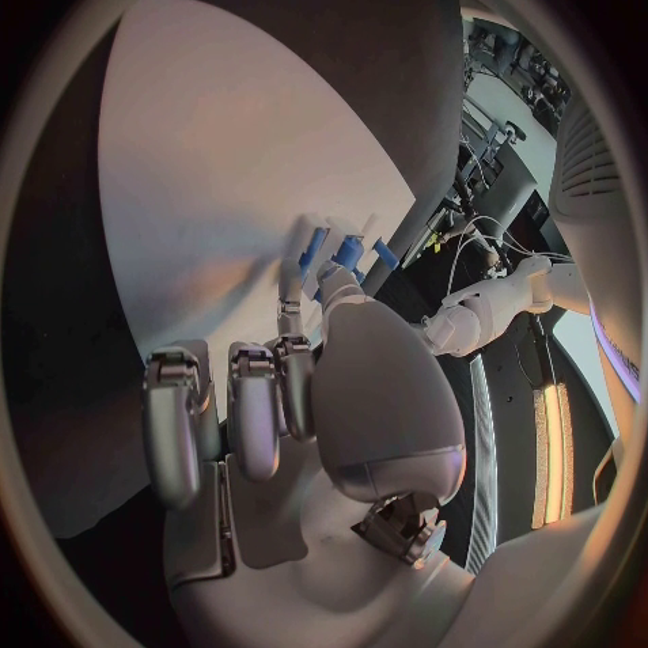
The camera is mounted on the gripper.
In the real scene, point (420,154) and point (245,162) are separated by 9.2 inches, point to point.
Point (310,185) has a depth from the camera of 4.0 inches.
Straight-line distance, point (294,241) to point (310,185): 1.4 inches.
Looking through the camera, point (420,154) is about 7.1 inches away.
